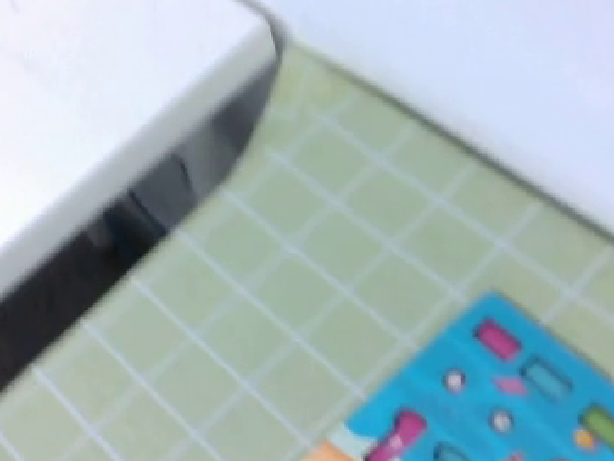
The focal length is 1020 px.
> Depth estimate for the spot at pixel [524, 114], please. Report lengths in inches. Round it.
24
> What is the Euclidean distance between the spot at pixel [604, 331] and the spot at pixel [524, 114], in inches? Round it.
5
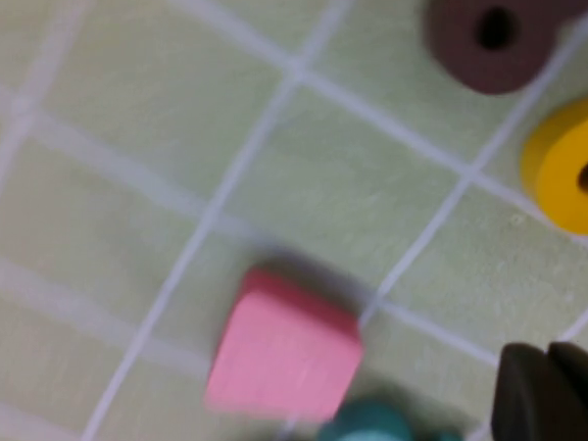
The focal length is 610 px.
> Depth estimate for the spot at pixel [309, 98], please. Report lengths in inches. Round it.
5
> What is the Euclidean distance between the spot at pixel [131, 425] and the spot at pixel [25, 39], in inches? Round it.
4
